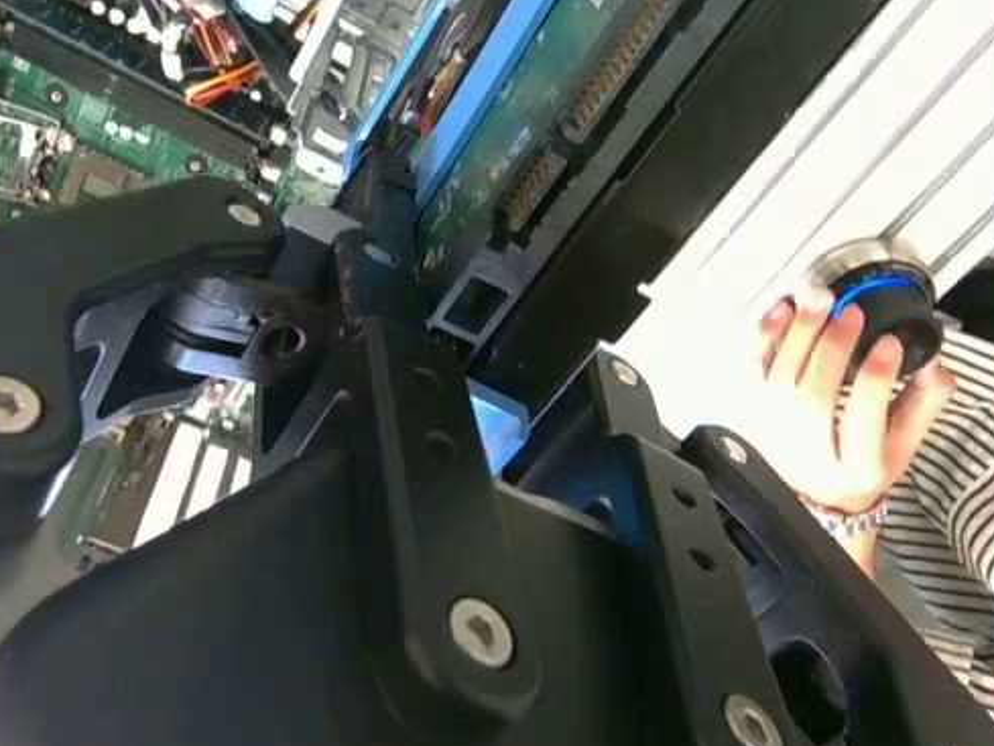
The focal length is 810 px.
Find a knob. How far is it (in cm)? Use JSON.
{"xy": [877, 275], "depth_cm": 43.6}
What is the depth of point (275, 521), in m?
0.07
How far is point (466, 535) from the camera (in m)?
0.07
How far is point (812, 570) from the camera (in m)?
0.10
